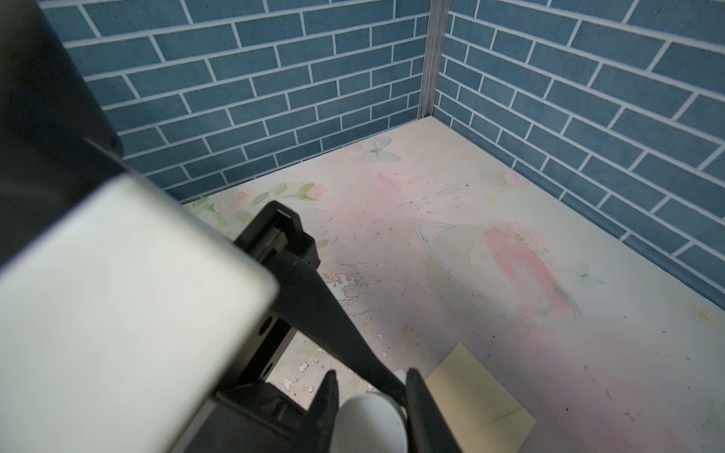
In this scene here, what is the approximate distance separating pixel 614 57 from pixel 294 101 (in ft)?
1.89

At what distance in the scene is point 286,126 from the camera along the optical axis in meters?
0.60

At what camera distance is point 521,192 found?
1.770 ft

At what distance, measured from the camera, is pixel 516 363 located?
339mm

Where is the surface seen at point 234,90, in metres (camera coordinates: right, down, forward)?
(-0.265, -0.271, 0.503)

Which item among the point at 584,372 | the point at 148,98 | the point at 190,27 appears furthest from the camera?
the point at 148,98

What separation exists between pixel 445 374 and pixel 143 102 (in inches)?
25.05

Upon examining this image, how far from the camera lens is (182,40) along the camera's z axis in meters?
0.42

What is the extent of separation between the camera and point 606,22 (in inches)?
15.36

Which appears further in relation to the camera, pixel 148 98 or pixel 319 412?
pixel 148 98

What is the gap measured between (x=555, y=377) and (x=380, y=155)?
0.51 metres

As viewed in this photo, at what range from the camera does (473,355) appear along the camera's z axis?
1.135 ft

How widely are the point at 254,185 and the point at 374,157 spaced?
0.28 metres

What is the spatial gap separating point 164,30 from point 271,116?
0.666 ft

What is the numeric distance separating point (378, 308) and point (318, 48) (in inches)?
20.05

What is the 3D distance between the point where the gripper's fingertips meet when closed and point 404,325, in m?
0.29

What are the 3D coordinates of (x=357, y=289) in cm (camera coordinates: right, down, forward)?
(-1.7, 7.8, 40.8)

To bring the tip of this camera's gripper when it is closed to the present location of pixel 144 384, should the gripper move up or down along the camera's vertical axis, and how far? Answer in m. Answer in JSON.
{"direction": "up", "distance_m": 0.029}

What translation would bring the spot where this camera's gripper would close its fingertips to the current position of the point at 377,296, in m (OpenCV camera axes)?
(0.015, 0.036, 0.307)

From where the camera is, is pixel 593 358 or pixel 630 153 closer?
pixel 593 358

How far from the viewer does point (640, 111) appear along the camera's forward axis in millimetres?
393

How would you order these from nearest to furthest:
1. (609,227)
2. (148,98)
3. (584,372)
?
1. (584,372)
2. (148,98)
3. (609,227)

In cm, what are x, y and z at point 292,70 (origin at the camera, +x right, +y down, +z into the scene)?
(-16.1, -32.7, 53.4)

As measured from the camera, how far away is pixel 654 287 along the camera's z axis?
0.40 meters

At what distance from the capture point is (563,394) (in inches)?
12.48

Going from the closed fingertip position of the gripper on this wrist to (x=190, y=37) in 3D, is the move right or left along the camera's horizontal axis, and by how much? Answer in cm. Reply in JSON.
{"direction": "left", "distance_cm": 29.5}

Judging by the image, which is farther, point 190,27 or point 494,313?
point 190,27
